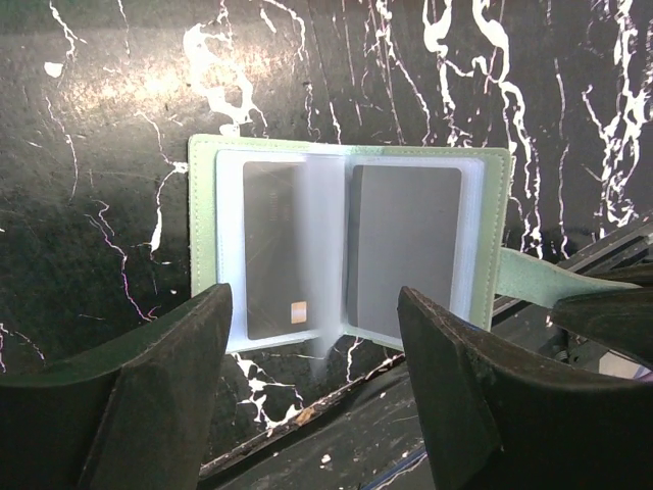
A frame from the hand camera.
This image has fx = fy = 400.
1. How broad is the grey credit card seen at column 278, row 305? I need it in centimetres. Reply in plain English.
About 2.5 centimeters across.
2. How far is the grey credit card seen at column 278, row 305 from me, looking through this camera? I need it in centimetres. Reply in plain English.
I'd say 19.8 centimeters.
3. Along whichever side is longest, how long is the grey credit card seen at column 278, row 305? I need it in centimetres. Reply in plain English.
Roughly 8.5 centimeters at its longest.
